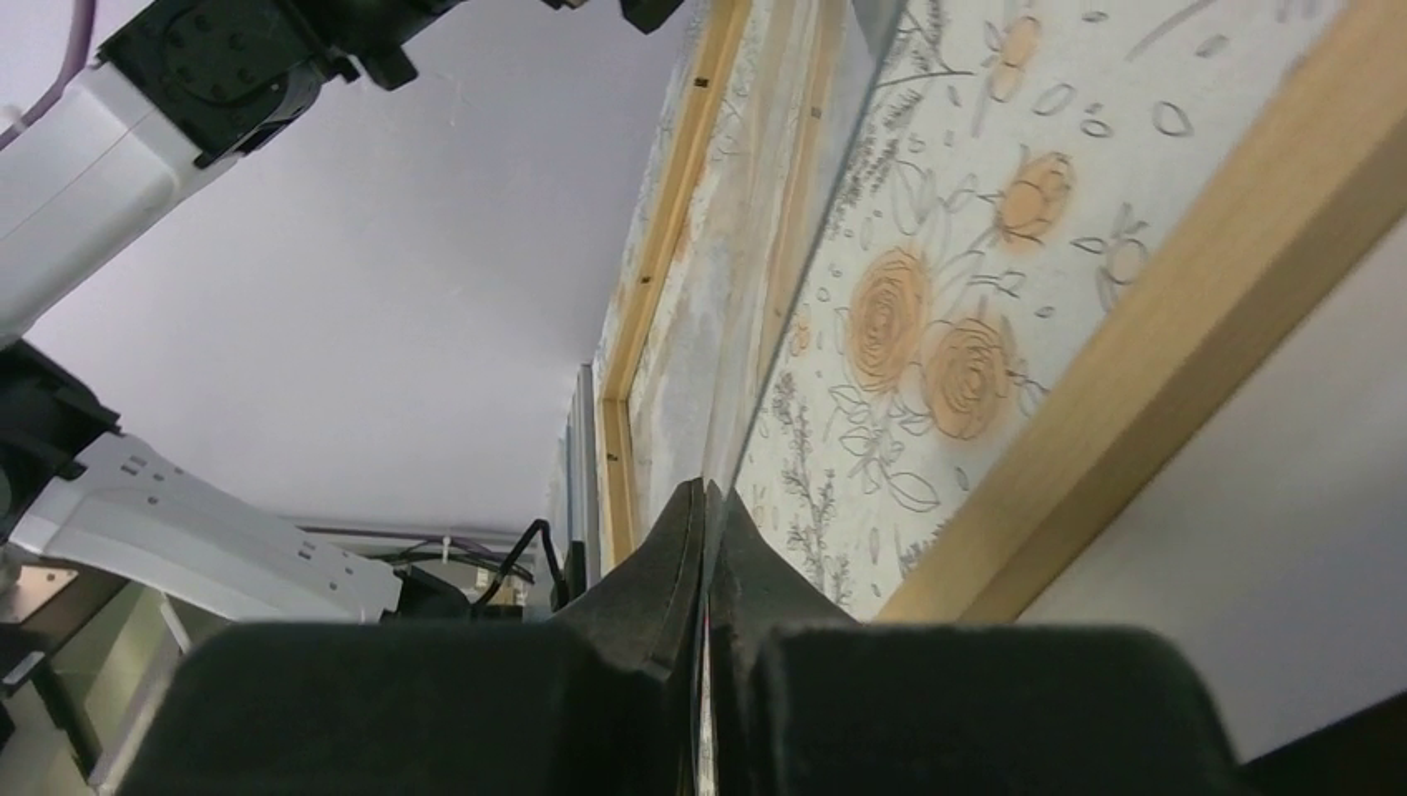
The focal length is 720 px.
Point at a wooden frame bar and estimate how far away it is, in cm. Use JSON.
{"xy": [1301, 199], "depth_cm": 8.2}
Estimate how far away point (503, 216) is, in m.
0.62
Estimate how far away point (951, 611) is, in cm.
13.1
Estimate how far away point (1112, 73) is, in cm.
13.0
